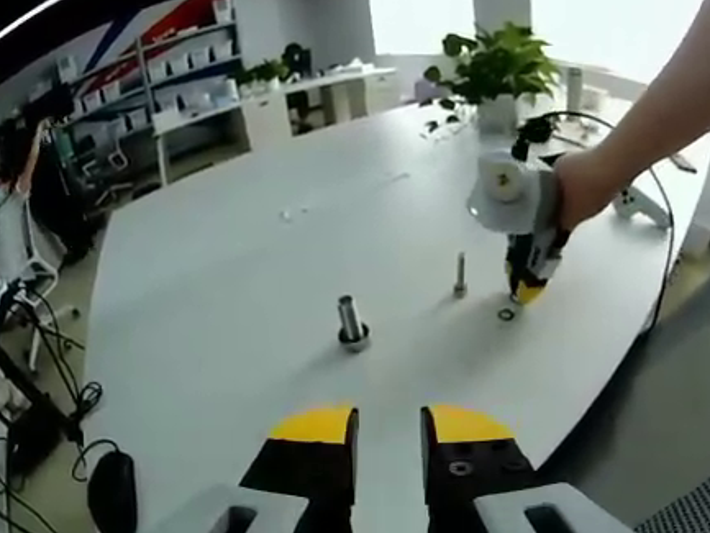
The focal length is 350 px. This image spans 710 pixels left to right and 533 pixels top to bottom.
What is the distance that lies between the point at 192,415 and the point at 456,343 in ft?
1.02

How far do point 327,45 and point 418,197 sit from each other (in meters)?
5.35

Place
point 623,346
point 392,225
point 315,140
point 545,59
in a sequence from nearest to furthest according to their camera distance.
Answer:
1. point 623,346
2. point 392,225
3. point 545,59
4. point 315,140

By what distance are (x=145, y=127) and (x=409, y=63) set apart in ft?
13.04

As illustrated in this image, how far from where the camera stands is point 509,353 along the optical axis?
340 mm

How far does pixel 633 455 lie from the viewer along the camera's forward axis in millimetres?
206

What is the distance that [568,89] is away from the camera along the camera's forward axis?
0.94 metres

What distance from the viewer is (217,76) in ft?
14.84

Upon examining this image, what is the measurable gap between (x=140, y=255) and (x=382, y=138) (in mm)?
759

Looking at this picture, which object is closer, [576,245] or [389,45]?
[576,245]

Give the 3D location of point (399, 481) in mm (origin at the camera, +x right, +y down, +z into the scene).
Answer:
(34, 184, 255)

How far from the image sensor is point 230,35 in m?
4.36

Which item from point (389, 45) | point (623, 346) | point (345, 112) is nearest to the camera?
point (623, 346)

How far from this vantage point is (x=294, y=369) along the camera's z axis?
0.37 m

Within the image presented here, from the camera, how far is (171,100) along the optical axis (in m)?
4.39

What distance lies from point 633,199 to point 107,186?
5.21 meters

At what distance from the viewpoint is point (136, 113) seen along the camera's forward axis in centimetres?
420.3

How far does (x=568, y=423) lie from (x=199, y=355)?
430mm

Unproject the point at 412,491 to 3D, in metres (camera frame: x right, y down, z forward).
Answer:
(0.044, 0.190, 0.246)

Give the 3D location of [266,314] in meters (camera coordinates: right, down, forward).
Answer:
(-0.120, 0.064, 0.458)

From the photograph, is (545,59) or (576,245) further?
(545,59)

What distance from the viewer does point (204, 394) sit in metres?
0.36

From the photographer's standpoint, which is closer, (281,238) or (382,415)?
(382,415)
